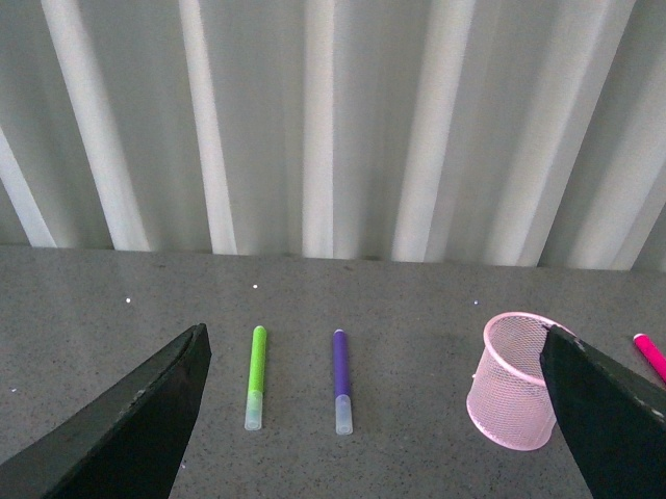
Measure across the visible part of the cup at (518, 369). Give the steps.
Physical span ≈ 12.9 cm
Opposite edges: (503, 446), (530, 313)
Span in pixels = √((530 − 503)² + (446 − 313)²) = 136 px
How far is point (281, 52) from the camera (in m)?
0.53
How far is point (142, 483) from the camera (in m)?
0.07
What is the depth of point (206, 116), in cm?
53.2
